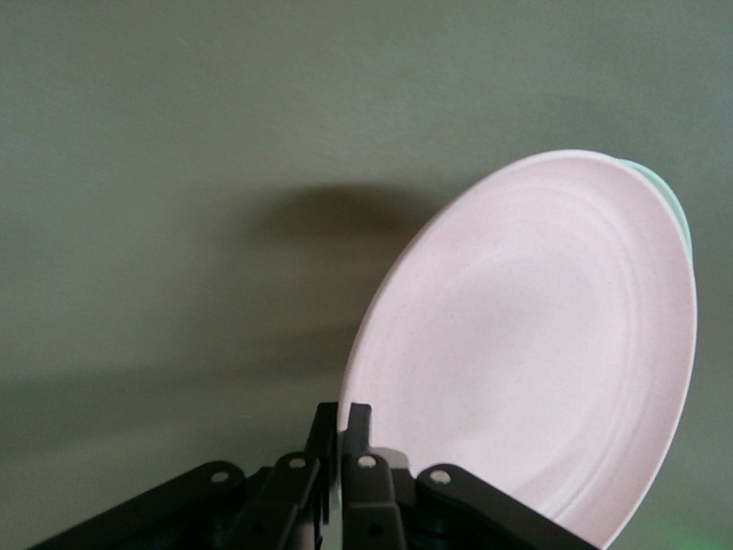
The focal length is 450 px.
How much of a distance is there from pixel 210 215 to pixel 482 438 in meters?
0.16

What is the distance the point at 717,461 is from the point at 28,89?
602 millimetres

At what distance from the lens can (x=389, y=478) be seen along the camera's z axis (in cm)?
11.3

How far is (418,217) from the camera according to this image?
0.815ft

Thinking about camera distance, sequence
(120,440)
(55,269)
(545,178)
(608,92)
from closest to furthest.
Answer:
(545,178) → (55,269) → (120,440) → (608,92)

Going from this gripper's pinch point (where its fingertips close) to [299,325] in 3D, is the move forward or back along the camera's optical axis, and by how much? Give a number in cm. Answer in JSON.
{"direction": "forward", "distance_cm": 7.3}

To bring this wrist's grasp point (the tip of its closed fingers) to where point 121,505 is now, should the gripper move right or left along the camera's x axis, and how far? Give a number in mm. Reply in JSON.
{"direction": "left", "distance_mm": 47}

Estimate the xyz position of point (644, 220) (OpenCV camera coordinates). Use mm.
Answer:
(119, -26, 191)

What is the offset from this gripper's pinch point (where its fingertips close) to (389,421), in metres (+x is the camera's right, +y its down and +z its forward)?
(0.018, -0.008, 0.007)

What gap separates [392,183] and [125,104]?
0.13m

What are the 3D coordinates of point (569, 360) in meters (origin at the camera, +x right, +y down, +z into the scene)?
(0.094, 0.038, 0.208)

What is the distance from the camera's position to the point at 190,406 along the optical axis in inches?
8.84

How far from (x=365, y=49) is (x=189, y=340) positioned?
167 mm

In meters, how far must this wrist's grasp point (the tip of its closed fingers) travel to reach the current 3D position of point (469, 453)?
0.07

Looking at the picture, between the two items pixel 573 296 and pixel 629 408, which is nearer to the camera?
pixel 573 296

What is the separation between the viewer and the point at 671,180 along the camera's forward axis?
0.32 m

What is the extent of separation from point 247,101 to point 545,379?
7.41 inches

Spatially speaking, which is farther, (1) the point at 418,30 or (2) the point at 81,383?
(1) the point at 418,30

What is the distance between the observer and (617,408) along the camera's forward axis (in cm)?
22.4

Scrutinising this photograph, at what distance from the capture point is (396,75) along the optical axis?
0.23 meters

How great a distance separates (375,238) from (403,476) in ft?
0.47

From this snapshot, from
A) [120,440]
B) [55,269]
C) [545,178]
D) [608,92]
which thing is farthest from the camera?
[608,92]

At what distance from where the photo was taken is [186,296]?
212mm

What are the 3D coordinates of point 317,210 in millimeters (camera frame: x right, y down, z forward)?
(-27, -35, 226)

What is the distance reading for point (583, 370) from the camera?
213mm

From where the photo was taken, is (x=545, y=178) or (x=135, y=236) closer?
(x=545, y=178)

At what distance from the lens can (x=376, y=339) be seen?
0.16m
